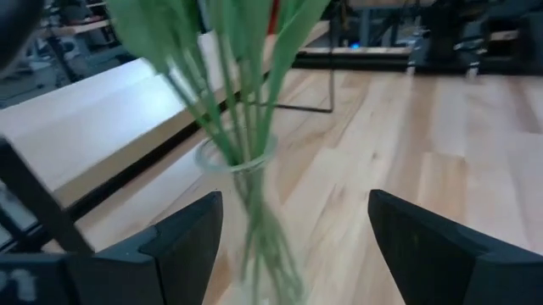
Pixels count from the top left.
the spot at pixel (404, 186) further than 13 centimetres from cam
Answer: yes
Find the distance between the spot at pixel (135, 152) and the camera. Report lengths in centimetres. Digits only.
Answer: 17.2
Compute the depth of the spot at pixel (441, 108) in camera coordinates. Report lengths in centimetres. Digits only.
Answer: 44.4
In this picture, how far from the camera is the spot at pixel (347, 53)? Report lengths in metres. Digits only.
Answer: 0.684
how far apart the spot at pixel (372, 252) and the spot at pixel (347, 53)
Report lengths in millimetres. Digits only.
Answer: 560
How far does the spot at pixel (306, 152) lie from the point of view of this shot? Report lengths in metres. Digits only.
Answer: 0.396
